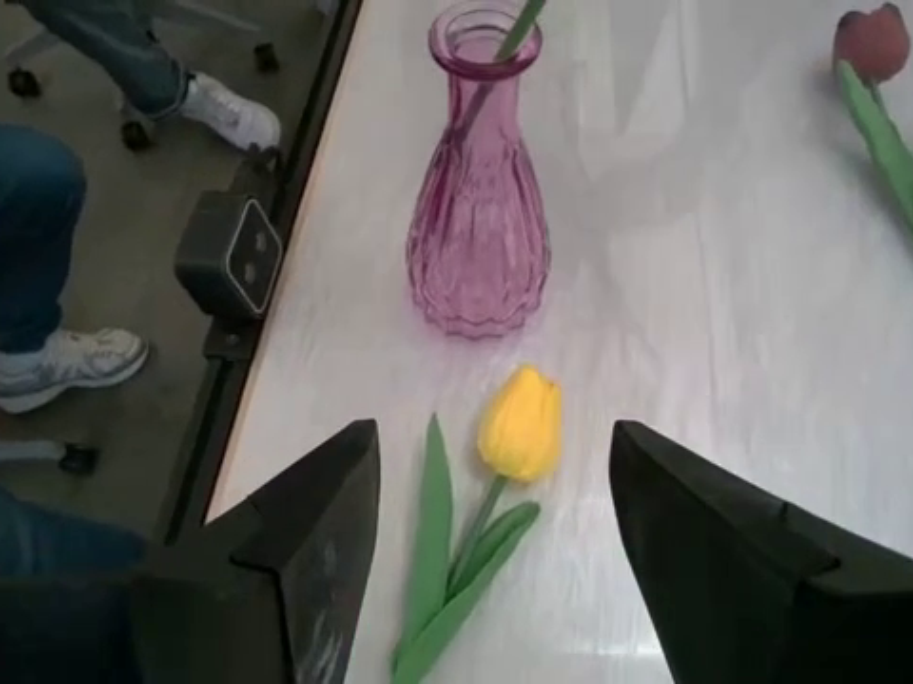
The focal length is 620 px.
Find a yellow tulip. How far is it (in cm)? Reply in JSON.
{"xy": [518, 422], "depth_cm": 25.8}
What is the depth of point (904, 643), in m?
0.048
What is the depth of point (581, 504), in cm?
26.7
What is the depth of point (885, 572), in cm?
5.9
